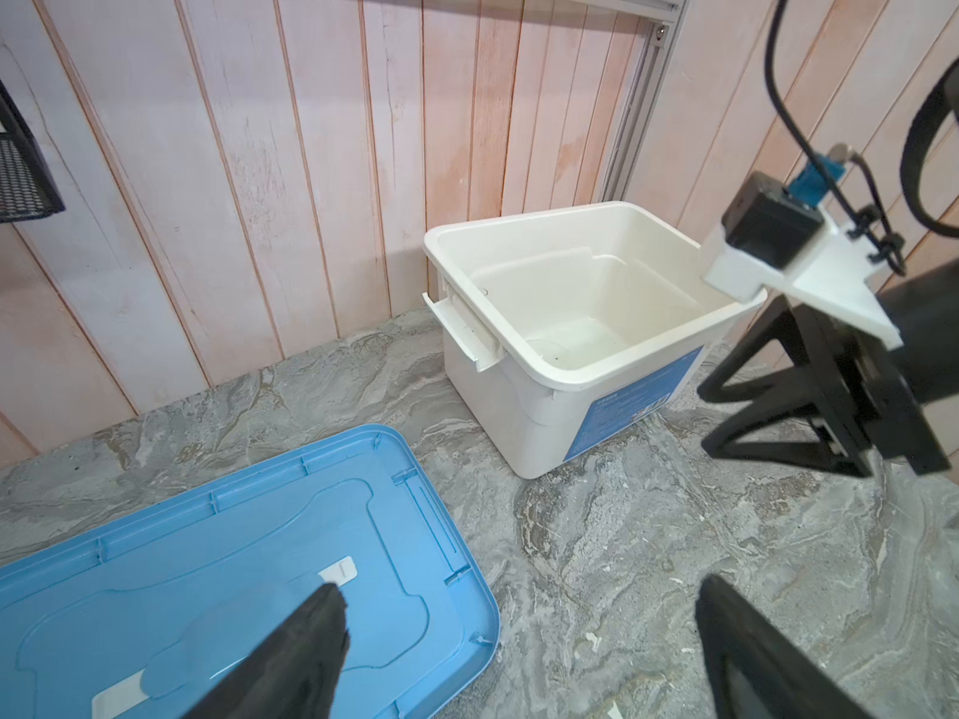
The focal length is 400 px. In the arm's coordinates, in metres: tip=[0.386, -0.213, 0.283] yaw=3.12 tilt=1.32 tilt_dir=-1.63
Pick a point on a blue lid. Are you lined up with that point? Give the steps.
Blue lid: pixel (102, 630)
Where the gripper would land if it went straight down: below the picture
Gap right in the picture ≈ -0.261 m
Gap up in the picture ≈ 0.066 m
Picture right, in the arm's axes = (cos(yaw), sin(yaw)) = (cos(3.12), sin(3.12)) = (-1.000, 0.022)
Picture up, in the arm's axes = (-sin(yaw), cos(yaw)) = (-0.022, -1.000)
Move = gap right * picture right + gap up * picture up = -0.261 * (-1.000, 0.022) + 0.066 * (-0.022, -1.000) = (0.260, -0.072) m
New position = tip + move = (0.386, -0.213) + (0.260, -0.072) = (0.646, -0.285) m
Distance to move = sqrt(0.260^2 + (-0.072)^2) = 0.270 m
Lined up (within 0.02 m)? 0.270 >= 0.02, so no
